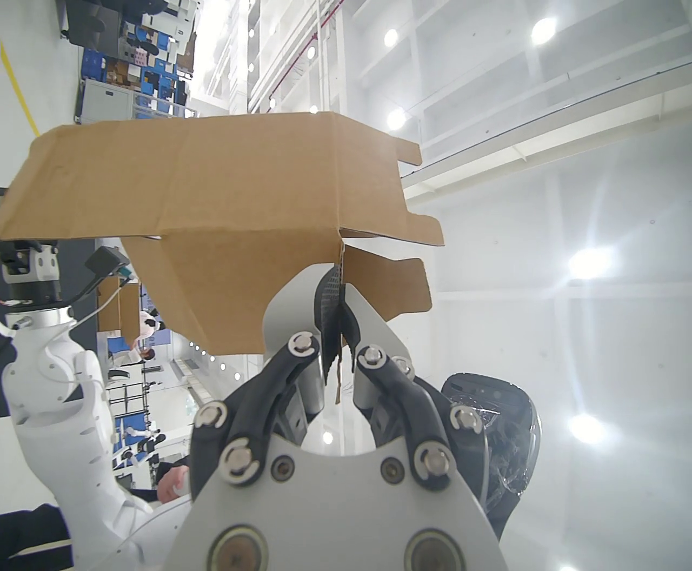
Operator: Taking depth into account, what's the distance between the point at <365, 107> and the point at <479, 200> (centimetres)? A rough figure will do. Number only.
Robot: 477
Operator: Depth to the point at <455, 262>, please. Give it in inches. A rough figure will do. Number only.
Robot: 260
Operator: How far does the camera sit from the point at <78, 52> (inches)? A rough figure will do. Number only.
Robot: 136
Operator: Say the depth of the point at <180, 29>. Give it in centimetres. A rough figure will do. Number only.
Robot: 321
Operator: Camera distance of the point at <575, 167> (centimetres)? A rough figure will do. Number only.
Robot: 472
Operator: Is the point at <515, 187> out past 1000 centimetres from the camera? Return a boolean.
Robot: false
